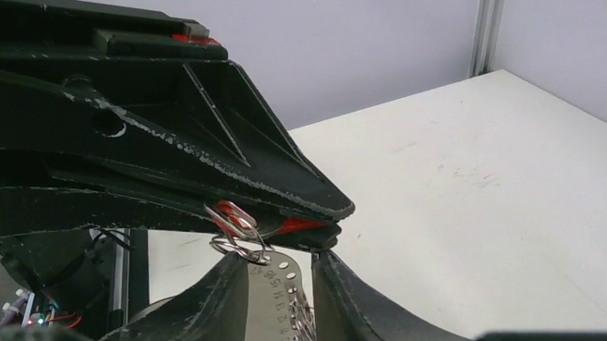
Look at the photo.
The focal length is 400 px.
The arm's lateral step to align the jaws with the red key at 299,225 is 1.0 centimetres to the right.
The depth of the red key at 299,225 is 14.2 centimetres.
